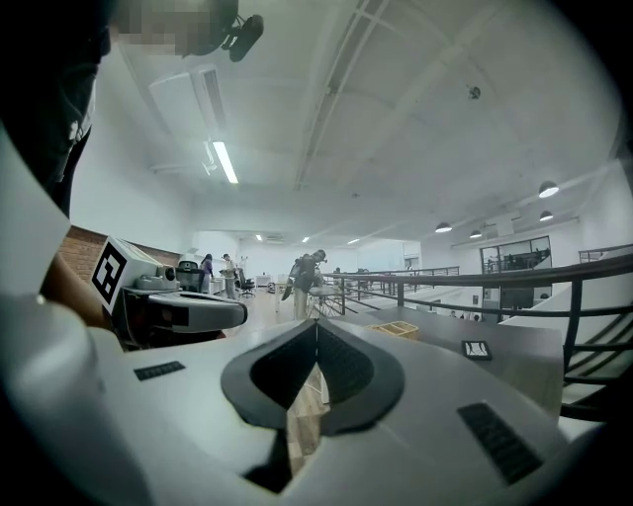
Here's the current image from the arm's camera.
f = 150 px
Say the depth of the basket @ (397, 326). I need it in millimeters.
638 mm
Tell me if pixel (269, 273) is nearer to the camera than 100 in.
No
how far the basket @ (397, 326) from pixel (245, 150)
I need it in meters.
3.563 m
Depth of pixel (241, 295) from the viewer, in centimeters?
562.6 cm
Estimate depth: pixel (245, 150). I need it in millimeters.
2545 mm
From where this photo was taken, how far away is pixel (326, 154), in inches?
115.3 in
